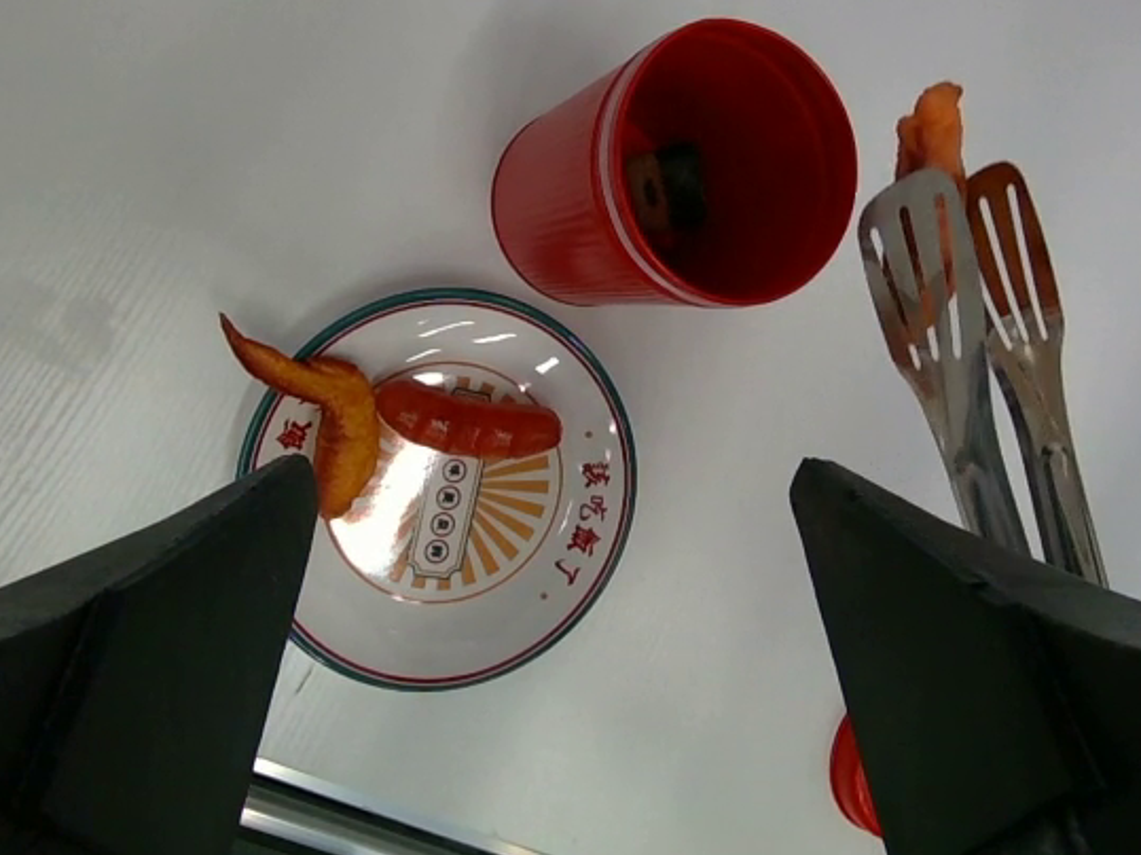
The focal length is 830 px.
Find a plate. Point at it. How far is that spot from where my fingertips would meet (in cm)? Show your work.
Where the fingertips would meet: at (559, 476), depth: about 14.9 cm
Plate: at (462, 568), depth: about 42.8 cm
Forward = object depth - fingertip depth = 42.8 - 14.9 = 27.9 cm
Right of the fingertips: about -5.4 cm
Down from the fingertips: about 8.4 cm
Total distance = sqrt(forward^2 + right^2 + down^2) = sqrt(27.9^2 + (-5.4)^2 + 8.4^2) = 29.6 cm
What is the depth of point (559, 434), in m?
0.422
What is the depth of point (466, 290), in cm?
40.2
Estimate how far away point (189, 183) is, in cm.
37.3
